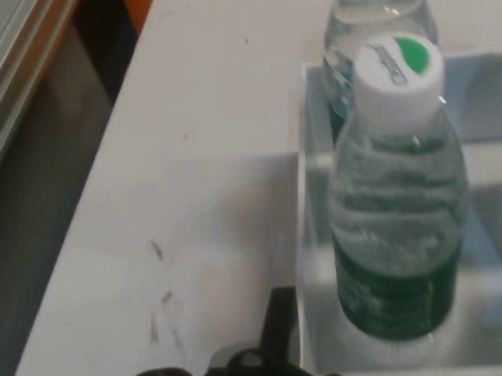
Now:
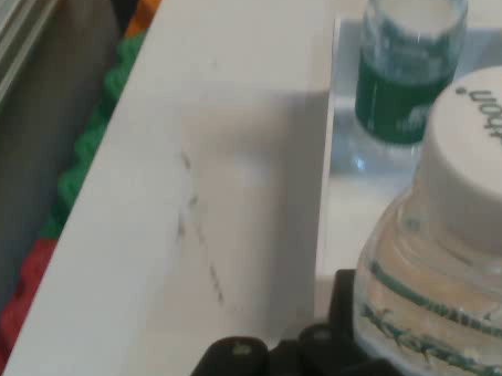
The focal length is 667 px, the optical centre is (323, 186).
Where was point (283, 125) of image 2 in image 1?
[262, 194]
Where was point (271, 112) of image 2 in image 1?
[248, 181]
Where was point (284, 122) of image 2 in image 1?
[263, 190]
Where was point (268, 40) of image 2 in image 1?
[239, 103]
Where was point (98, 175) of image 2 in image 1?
[61, 279]
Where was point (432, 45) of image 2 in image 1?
hidden
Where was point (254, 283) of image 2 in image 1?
out of view
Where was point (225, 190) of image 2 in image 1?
[201, 277]
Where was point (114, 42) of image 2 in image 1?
hidden
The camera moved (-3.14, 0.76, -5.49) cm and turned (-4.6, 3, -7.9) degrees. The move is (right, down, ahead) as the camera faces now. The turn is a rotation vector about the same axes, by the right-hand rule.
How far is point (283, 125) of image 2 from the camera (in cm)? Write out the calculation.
Match in image 1: (262, 194)
Lens distortion: small
Without the rotation = (262, 194) rotated by (4.6, -3, 7.9) degrees = (230, 129)
Parallax in x = 230 - 283 = -53 px
Pixels from centre = 230 - 323 = -93 px
Depth = (focal length · move right - pixels from centre · move ahead) / parallax = (667 · (-3.14) - (-93) · (-5.49)) / (-53) = (-2094.38 - 510.57) / (-53) = -2604.95 / (-53) = 49.1 cm
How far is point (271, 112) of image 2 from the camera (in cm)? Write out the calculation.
Match in image 1: (248, 181)
Lens distortion: small
Without the rotation = (248, 181) rotated by (4.6, -3, 7.9) degrees = (217, 114)
Parallax in x = 217 - 271 = -54 px
Pixels from centre = 217 - 323 = -106 px
Depth = (focal length · move right - pixels from centre · move ahead) / parallax = (667 · (-3.14) - (-106) · (-5.49)) / (-54) = (-2094.38 - 581.94) / (-54) = -2676.32 / (-54) = 49.6 cm
